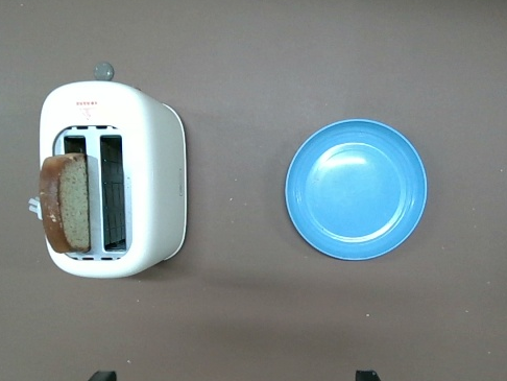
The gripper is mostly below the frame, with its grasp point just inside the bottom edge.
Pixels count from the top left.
How far am I from the toaster at pixel (128, 134), measured at the fingertips? Answer in a sentence.
Answer: From the end effector fingertips to the toaster at pixel (128, 134) it is 35.0 centimeters.
From the hand camera, give the bread at pixel (64, 174)'s vertical offset from the gripper centerline. Answer in a sentence.
Answer: The vertical component of the bread at pixel (64, 174)'s offset from the gripper axis, in the wrist image, is 9.3 centimeters up.
Looking at the image, does the bread at pixel (64, 174) sit to the right of the end effector?
Answer: no
How far must you still advance to be level with the bread at pixel (64, 174)? Answer in a sentence.
Answer: The bread at pixel (64, 174) lies ahead of the gripper tips, along the gripper axis, by 24.8 centimeters.
